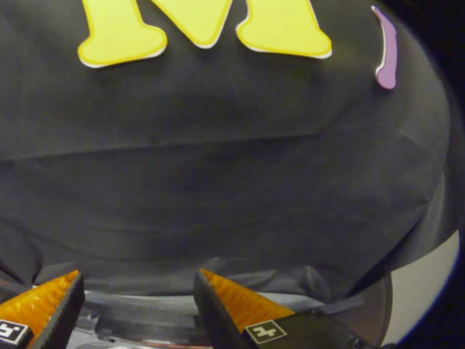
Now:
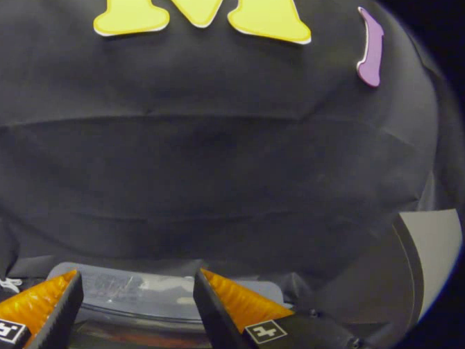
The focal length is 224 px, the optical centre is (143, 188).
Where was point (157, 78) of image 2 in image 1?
[163, 103]
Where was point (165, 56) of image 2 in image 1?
[168, 85]
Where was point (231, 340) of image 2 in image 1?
on the gripper
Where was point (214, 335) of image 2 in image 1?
on the gripper
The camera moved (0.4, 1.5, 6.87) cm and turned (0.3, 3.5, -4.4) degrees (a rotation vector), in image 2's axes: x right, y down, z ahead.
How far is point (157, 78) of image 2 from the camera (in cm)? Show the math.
Same point in image 1: (163, 103)
Lens distortion: too large to triangulate
Depth ≈ 24.2 cm
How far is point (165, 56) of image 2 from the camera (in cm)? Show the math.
Same point in image 1: (168, 85)
Lens distortion: too large to triangulate
Depth ≈ 21.9 cm
